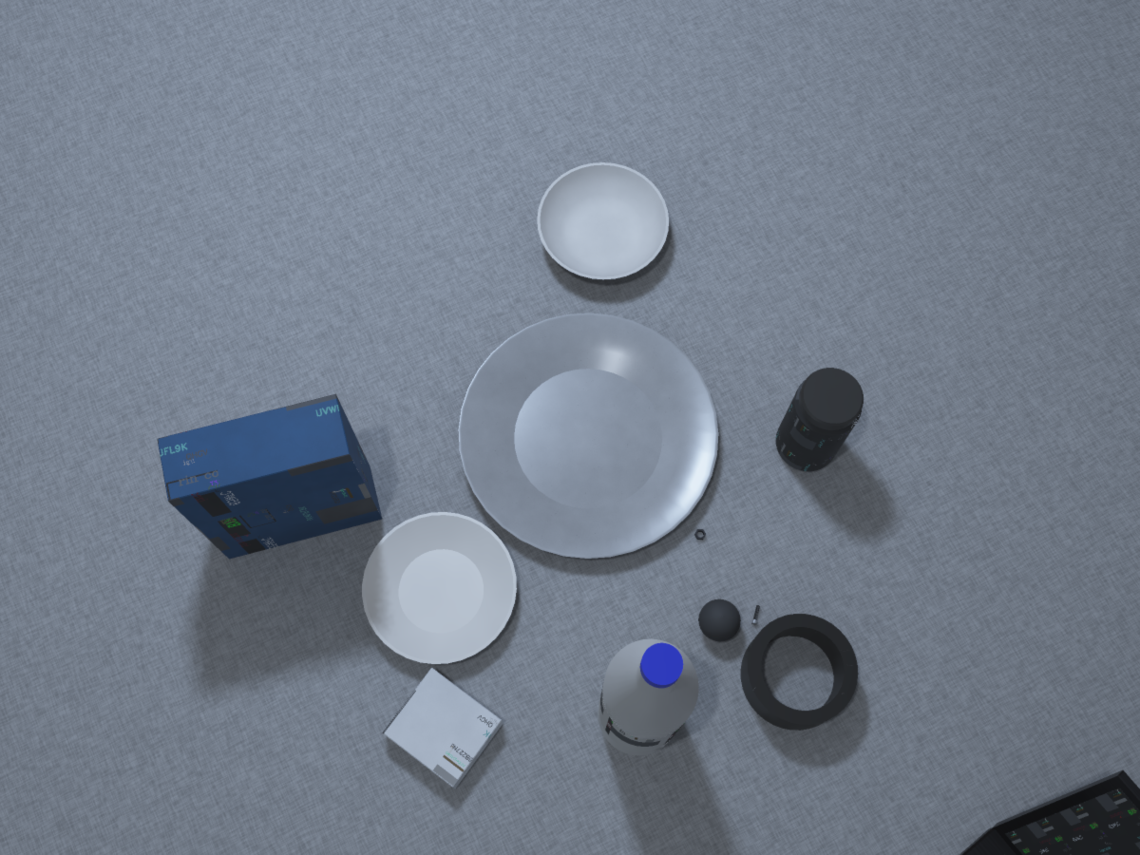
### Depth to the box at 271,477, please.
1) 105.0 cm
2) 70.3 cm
1

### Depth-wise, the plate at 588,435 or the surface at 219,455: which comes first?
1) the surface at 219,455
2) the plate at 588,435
1

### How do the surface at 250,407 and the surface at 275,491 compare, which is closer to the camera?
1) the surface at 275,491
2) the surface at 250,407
1

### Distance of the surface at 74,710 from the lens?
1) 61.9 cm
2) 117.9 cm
2

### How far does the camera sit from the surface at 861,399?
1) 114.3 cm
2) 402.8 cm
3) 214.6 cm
1

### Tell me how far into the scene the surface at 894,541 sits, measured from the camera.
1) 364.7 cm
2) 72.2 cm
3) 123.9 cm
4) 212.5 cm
3

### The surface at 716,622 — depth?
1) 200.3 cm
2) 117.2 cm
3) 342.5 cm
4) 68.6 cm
2

